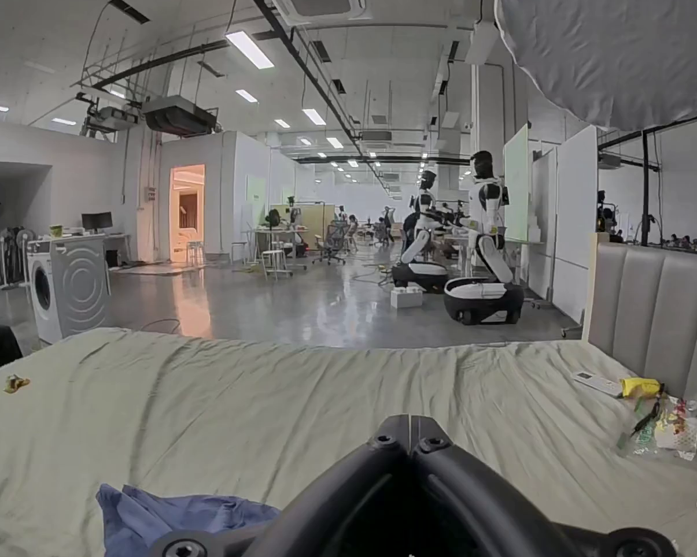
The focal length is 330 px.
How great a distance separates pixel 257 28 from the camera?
3975mm

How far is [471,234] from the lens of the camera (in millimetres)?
2700

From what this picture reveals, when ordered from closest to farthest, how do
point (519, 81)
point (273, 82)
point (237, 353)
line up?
1. point (237, 353)
2. point (519, 81)
3. point (273, 82)

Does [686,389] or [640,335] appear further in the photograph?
[640,335]

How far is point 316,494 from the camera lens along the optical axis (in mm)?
68

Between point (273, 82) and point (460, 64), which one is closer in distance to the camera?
point (460, 64)

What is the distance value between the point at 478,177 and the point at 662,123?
2.064m

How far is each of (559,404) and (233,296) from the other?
4.166m

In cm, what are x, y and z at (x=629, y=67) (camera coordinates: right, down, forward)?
(83.0, -68.2, 61.1)

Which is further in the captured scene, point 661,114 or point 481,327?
point 481,327

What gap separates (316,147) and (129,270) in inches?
198.89

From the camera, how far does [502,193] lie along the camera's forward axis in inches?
98.25

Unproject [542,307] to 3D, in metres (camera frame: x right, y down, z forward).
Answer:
(2.016, 0.313, 3.013)

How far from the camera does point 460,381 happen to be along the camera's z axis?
75.1 cm

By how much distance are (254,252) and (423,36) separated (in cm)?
569.5

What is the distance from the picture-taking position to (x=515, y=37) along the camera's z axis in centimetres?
81.7

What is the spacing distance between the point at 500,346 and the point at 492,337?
61.02 inches

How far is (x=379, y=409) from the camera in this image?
65.1 centimetres

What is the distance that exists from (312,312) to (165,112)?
220.72 inches

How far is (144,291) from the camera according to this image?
4.523m

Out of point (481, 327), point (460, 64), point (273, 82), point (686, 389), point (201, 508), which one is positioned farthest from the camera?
point (273, 82)

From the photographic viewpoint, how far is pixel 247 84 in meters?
6.738

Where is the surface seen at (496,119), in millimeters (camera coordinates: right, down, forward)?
(2637, -2995, 5192)
